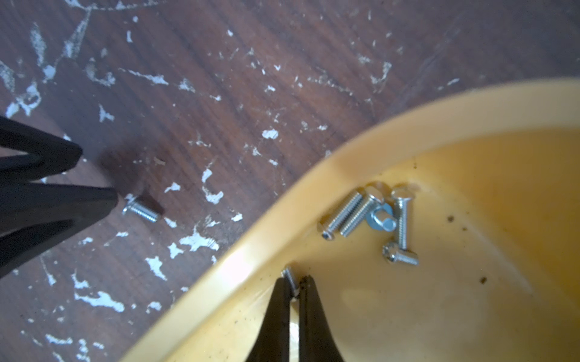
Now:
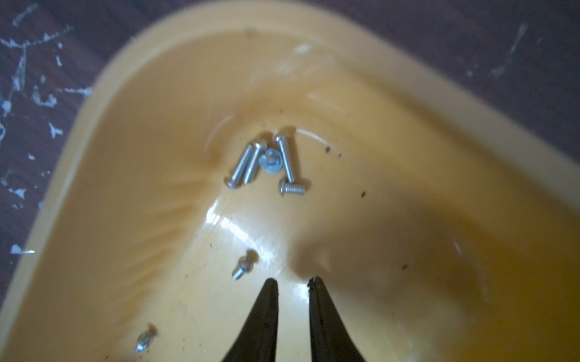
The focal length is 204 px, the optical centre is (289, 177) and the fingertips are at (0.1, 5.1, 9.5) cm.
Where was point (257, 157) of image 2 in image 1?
[366, 209]
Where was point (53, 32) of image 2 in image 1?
[130, 3]
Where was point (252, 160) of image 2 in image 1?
[358, 211]
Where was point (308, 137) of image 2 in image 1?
[432, 200]
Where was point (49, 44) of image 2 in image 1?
[121, 15]
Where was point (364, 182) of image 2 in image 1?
[489, 267]
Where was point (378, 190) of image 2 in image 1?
[504, 281]
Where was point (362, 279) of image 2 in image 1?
out of view
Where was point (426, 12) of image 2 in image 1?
out of view
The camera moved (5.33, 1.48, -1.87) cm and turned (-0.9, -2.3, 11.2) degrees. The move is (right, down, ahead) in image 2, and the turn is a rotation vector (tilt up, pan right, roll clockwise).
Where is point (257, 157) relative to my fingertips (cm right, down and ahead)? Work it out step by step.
Match in image 1: (366, 209)
Lens distortion: small
Corrected for the turn = (366, 209) rotated by (0.9, 2.3, -11.2) degrees = (380, 190)
Shift in x = 380 - 257 = 123 px
Pixels from centre = 380 - 289 = 91 px
Depth = (focal length * move right - pixels from centre * move ahead) / shift = (204 * 5.33 - 91 * (-1.87)) / 123 = (1087.32 - (-170.17)) / 123 = 1257.49 / 123 = 10.2 cm
Right of the camera = (x - centre x) * depth / focal length = (257 - 289) * 10.2 / 204 = -1.6 cm
Down from the camera = (y - centre y) * depth / focal length = (157 - 177) * 10.2 / 204 = -1.0 cm
Offset = (right, down, depth) - fingertips = (-1.6, -1.0, 10.2) - (0.1, 5.1, 9.5) = (-1.7, -6.1, 0.7) cm
If I closed now, would that point be between the fingertips? no
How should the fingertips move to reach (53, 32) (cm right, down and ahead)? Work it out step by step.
Match in image 1: (130, 3)
Lens distortion: small
Corrected for the turn = (130, 3) rotated by (0.9, 2.3, -11.2) degrees = (111, 36)
Shift in x = 111 - 53 = 58 px
Pixels from centre = 111 - 289 = -178 px
Depth = (focal length * move right - pixels from centre * move ahead) / shift = (204 * 5.33 - (-178) * (-1.87)) / 58 = (1087.32 - 332.86) / 58 = 754.46 / 58 = 13.0 cm
Right of the camera: about -15.1 cm
Down from the camera: about -8.6 cm
Offset = (right, down, depth) - fingertips = (-15.1, -8.6, 13.0) - (0.1, 5.1, 9.5) = (-15.2, -13.7, 3.5) cm
If I closed now, would that point be between the fingertips? no
